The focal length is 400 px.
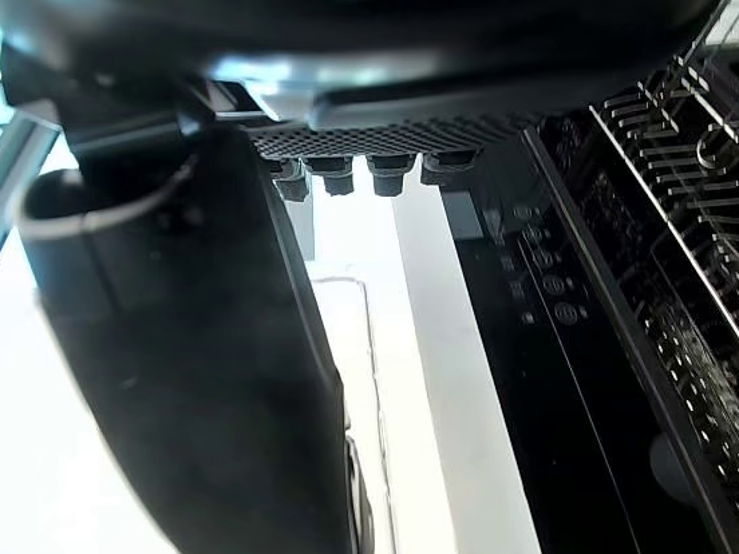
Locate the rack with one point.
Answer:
(707, 284)

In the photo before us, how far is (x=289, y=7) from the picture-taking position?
0.043 meters

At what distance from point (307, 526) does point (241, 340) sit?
0.034 metres

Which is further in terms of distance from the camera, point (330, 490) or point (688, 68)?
point (688, 68)

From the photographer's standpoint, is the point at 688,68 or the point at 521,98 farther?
the point at 688,68

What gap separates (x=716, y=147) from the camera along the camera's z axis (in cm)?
40.4

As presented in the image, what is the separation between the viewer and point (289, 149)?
0.277 feet

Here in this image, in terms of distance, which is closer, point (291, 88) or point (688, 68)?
point (291, 88)

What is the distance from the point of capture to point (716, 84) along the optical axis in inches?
17.21

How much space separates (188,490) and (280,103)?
0.058 meters

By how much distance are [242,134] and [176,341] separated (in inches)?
1.16

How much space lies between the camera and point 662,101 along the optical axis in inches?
17.64

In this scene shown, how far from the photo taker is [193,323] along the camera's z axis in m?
0.053

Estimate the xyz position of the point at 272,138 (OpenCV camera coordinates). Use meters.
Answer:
(-0.019, -0.027, 0.079)

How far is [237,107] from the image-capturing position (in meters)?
0.064

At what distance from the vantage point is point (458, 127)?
0.073 m

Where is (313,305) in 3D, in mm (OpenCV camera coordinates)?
(-9, 5, 64)

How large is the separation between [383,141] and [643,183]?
1.413 feet
